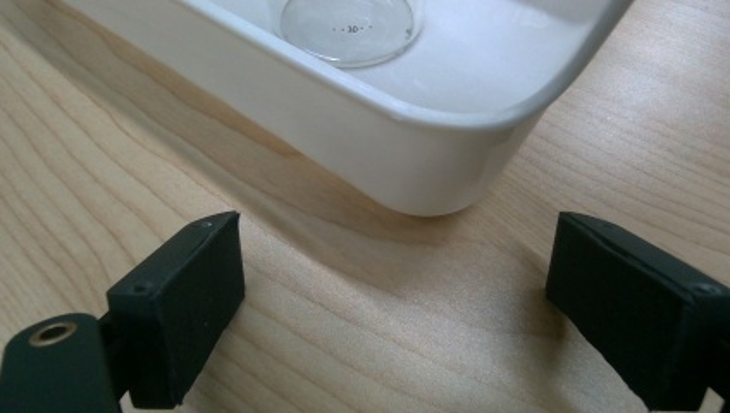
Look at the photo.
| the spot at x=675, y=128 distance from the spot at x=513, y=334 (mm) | 95 |
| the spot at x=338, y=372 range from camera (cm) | 9 |
